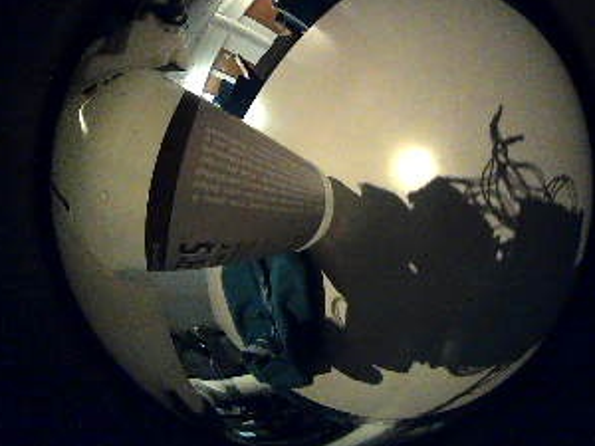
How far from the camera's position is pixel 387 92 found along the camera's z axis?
0.085 m

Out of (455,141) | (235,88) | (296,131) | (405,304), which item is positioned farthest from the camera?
(235,88)

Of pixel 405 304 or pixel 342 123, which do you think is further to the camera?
pixel 342 123

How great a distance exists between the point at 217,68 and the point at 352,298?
19.856 feet

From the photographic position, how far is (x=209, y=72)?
9.067 ft

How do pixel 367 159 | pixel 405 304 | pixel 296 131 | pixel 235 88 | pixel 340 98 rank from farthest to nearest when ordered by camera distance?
pixel 235 88 > pixel 296 131 > pixel 340 98 > pixel 367 159 > pixel 405 304

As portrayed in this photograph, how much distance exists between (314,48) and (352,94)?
0.769 feet

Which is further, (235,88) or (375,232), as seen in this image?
(235,88)

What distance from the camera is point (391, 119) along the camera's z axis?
0.088 m

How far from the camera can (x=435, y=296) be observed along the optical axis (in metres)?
0.070

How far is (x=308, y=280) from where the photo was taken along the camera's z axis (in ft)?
0.469

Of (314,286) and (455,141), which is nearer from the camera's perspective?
(455,141)

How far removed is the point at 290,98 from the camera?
220 millimetres

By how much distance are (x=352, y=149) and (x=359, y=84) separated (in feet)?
0.279

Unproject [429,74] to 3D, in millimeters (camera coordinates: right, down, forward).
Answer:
(110, -120, 50)

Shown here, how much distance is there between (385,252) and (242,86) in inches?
74.82

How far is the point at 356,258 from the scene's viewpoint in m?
0.120

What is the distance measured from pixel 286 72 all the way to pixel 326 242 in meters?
0.415

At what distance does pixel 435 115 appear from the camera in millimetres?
60

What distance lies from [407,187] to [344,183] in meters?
0.058

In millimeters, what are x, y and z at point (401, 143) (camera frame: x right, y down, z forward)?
(80, -58, 85)

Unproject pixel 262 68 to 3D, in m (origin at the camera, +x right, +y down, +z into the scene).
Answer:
(-1.221, -4.143, 2.704)

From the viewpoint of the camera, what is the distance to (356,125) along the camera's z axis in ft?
0.382
